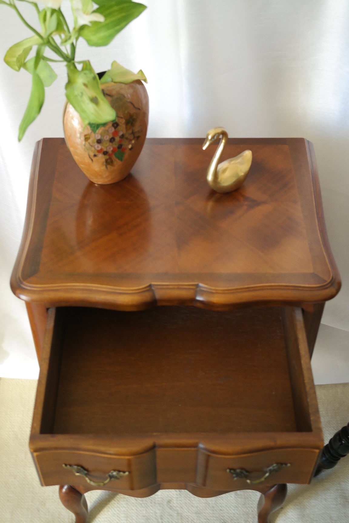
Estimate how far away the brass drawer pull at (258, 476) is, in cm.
84.7
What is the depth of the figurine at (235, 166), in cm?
101.0
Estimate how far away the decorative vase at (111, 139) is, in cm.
100.4
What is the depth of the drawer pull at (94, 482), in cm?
84.4
